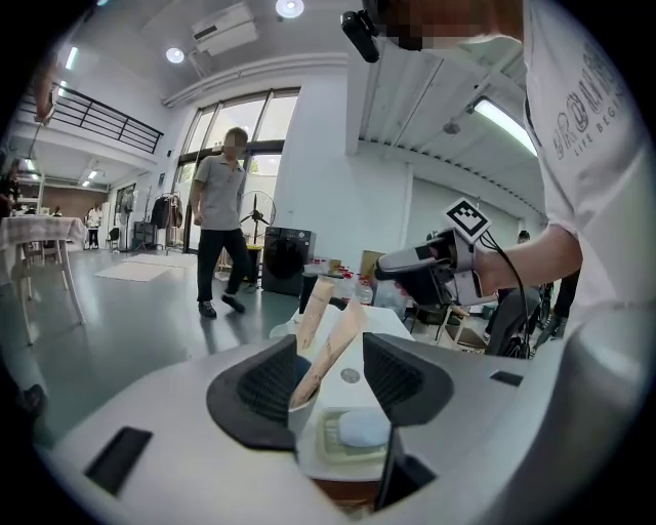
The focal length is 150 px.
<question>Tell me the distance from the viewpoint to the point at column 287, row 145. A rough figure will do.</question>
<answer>96 in</answer>
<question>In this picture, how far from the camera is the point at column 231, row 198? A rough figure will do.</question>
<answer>43 in</answer>
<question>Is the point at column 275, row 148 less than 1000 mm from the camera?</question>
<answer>no</answer>
